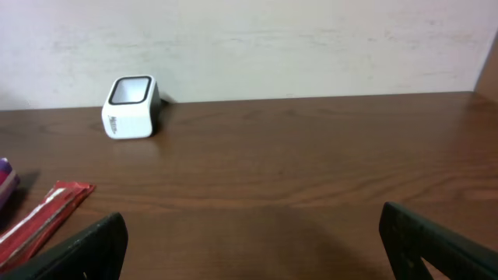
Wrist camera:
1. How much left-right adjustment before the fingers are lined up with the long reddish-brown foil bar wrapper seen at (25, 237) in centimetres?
left by 23.7 centimeters
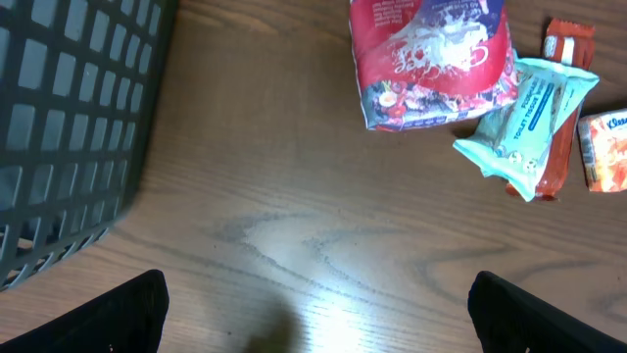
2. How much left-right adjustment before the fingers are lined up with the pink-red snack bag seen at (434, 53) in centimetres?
right by 9.9 centimeters
